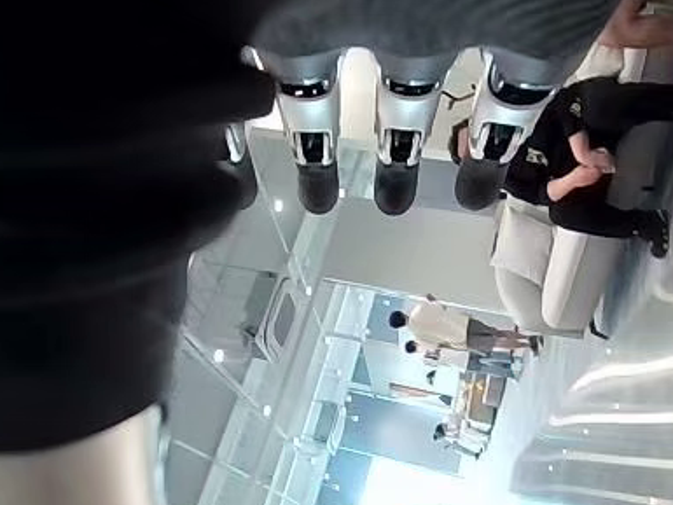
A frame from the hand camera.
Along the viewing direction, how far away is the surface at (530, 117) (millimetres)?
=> roughly 142 mm
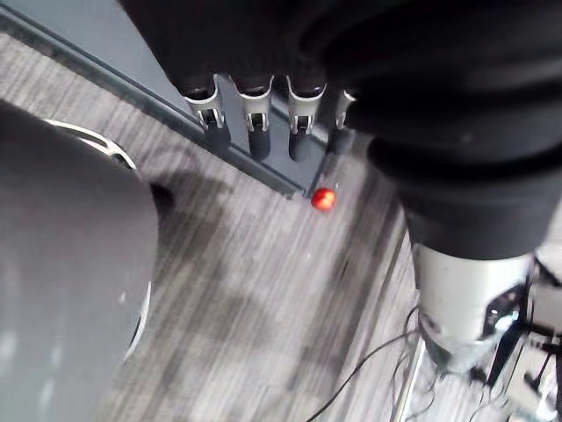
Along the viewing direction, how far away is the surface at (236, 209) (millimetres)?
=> roughly 635 mm
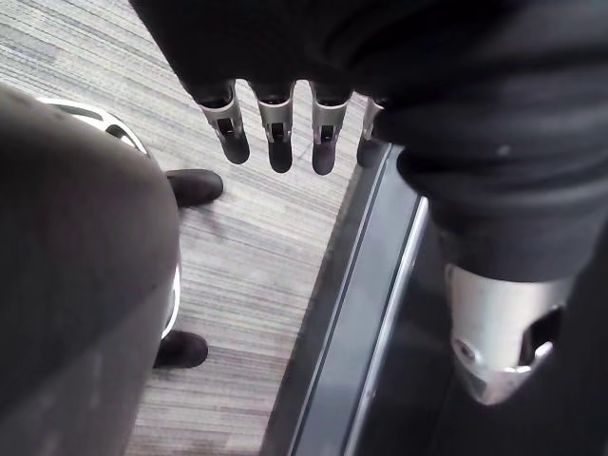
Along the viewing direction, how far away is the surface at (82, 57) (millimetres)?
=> roughly 458 mm
